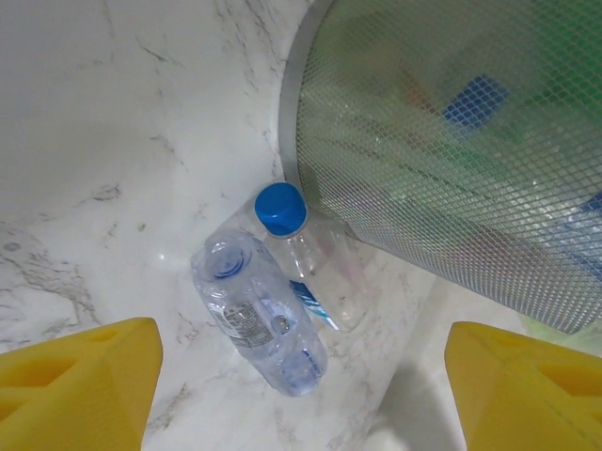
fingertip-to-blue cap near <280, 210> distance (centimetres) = 13.8
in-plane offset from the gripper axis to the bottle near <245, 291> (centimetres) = 3.2 left, 6.0 down
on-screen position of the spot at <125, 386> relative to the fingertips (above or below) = below
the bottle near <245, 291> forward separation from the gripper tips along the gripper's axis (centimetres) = 8.9
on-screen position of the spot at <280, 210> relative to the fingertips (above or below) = above
